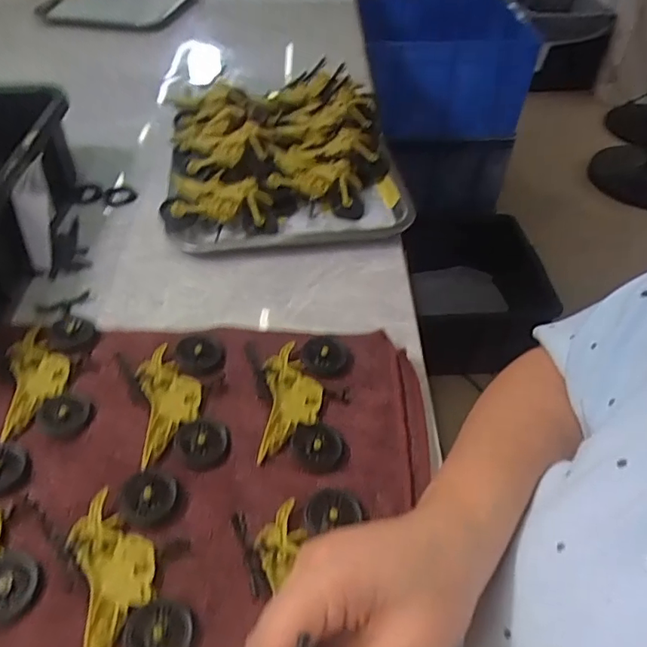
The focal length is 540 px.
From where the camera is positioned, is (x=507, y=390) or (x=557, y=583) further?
(x=507, y=390)

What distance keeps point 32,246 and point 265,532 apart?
36.3 centimetres

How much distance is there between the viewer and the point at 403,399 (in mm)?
423

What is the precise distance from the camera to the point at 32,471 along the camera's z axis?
0.370 meters

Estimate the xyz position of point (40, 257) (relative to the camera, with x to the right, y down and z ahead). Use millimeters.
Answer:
(-274, -64, 520)

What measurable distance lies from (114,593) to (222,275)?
0.299 m

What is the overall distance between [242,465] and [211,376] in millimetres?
84

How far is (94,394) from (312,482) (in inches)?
7.31

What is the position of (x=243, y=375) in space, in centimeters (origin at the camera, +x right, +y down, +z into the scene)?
(-6.4, 4.2, 43.3)

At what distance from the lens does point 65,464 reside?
37.7 centimetres

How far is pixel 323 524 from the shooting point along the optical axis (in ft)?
1.110

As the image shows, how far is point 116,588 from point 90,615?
0.060 ft

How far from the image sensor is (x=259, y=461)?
0.374 m

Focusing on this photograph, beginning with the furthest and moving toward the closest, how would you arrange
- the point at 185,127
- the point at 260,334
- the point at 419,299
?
1. the point at 419,299
2. the point at 185,127
3. the point at 260,334

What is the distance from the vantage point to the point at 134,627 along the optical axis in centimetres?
30.0

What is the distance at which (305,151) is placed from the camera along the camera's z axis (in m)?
0.624

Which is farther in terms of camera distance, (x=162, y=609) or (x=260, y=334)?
(x=260, y=334)

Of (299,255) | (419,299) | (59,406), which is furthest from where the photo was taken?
(419,299)

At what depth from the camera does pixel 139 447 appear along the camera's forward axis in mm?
384

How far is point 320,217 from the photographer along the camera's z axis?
59.3 cm

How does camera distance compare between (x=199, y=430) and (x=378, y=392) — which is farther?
(x=378, y=392)

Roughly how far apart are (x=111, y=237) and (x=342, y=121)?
307 millimetres

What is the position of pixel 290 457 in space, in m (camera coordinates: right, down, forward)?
(-0.023, 0.094, 0.376)
